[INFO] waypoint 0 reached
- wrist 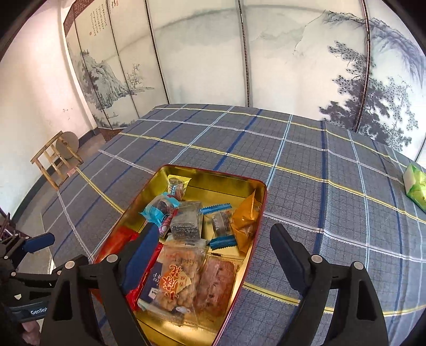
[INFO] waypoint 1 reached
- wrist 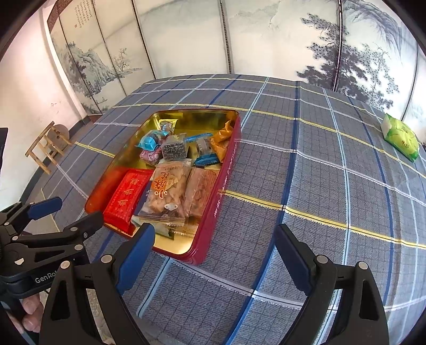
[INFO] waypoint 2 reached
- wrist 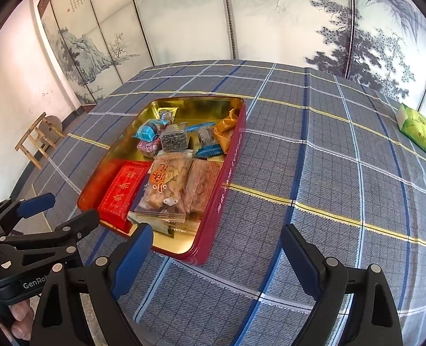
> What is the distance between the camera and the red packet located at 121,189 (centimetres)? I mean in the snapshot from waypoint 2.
22.4 centimetres
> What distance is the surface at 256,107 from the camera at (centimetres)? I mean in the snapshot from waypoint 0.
67.6 centimetres
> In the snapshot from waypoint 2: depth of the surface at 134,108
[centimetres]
40.9 centimetres
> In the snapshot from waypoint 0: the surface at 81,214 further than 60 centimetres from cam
nope
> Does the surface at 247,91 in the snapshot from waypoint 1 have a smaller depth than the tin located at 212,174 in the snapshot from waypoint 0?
nope
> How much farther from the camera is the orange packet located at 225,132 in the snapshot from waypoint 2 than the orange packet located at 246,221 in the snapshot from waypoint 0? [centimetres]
4.9 centimetres
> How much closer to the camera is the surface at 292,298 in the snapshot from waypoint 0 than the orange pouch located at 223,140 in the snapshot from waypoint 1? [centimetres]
9.5 centimetres
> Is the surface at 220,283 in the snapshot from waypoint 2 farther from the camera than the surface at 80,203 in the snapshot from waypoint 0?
nope
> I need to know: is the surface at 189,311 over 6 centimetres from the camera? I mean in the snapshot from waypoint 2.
yep
